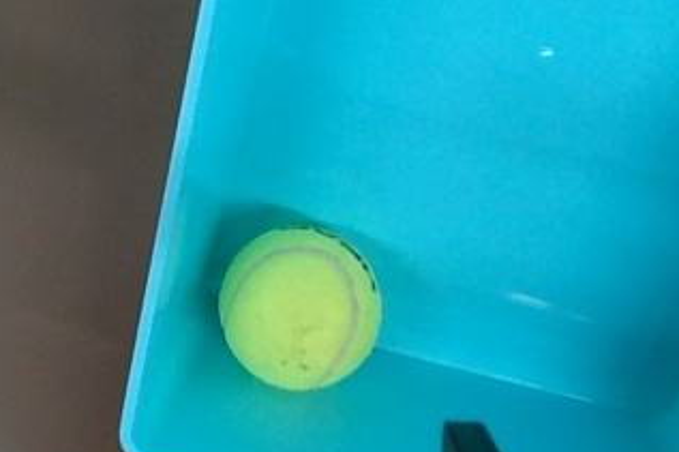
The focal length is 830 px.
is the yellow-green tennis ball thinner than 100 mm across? yep
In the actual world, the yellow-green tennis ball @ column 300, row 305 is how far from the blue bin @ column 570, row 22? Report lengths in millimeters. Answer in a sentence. It comes to 146 mm.
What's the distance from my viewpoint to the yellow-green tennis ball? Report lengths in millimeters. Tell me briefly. Somewhere near 309 mm.
